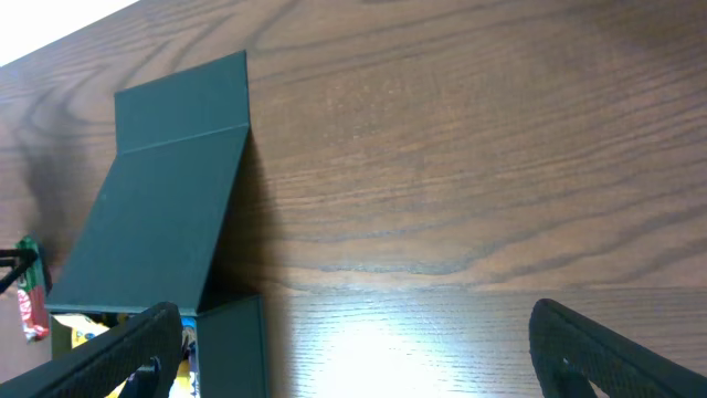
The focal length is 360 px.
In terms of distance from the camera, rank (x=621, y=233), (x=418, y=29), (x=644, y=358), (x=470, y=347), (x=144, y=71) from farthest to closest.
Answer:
(x=144, y=71) → (x=418, y=29) → (x=470, y=347) → (x=621, y=233) → (x=644, y=358)

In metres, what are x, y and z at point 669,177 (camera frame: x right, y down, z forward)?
(0.205, -0.013, 0.227)

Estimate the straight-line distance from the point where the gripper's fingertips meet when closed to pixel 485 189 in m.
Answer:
0.207

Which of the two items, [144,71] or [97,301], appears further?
[144,71]

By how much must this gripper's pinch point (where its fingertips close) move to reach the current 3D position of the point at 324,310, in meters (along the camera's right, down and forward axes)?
(-0.023, 0.066, 0.227)

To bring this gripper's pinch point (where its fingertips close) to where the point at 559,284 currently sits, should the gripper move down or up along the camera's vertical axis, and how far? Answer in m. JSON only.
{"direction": "down", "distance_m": 0.027}

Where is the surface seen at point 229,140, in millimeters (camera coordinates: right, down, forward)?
(-120, -56, 357)

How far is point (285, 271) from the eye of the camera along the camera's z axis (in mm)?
338

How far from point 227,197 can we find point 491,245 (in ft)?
0.736

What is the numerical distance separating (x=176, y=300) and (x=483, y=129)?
0.904 feet

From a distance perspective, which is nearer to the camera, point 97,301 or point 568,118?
point 568,118

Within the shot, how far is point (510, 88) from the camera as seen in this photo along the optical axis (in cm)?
26.5

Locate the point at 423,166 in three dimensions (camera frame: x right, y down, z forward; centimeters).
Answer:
(5.9, -2.5, 28.9)

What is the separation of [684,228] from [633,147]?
0.058 m

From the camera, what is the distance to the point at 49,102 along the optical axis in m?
0.496

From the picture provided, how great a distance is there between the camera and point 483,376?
26.8cm

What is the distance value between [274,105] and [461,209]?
7.85 inches

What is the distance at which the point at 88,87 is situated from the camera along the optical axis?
46.1 centimetres

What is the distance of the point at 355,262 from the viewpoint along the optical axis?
0.311 metres

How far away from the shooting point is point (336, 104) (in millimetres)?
321

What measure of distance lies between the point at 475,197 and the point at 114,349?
0.250 metres

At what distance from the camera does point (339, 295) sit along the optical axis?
316 mm

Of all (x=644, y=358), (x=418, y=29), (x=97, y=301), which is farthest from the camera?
(x=97, y=301)

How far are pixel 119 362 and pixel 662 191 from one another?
29.5cm

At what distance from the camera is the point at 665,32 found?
230 millimetres

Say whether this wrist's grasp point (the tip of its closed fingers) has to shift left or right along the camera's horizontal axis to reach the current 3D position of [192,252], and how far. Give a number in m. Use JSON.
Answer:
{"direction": "left", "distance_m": 0.134}
